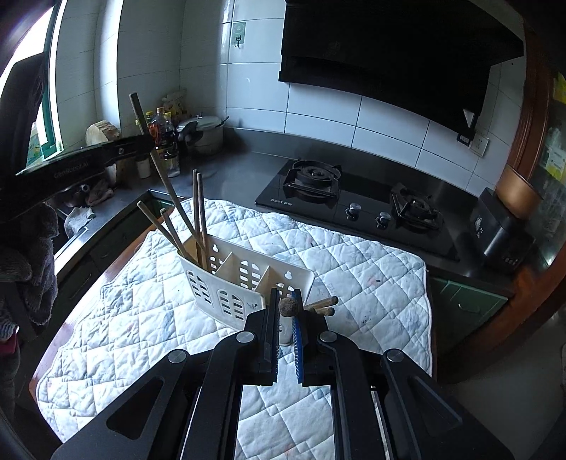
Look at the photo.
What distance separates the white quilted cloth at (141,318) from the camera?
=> 0.335 metres.
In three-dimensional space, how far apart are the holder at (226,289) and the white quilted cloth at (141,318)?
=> 0.224 metres.
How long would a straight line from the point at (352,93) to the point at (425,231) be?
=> 0.640 metres.
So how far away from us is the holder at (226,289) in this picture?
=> 0.273 metres.
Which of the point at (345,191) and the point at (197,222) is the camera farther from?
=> The point at (345,191).
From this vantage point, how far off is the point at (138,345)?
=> 0.295 metres.
